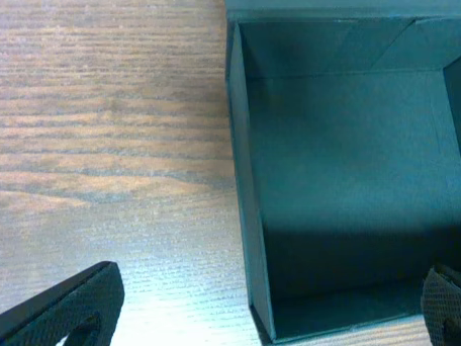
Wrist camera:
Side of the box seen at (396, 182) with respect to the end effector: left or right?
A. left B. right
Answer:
B.
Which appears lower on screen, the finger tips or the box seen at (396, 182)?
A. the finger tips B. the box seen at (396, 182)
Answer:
A.
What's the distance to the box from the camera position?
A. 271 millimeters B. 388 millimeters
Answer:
A.
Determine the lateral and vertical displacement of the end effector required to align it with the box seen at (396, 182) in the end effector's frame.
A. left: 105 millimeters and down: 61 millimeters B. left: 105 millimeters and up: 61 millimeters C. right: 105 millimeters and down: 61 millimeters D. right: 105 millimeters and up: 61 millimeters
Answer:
C.
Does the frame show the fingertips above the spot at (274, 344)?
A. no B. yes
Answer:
B.
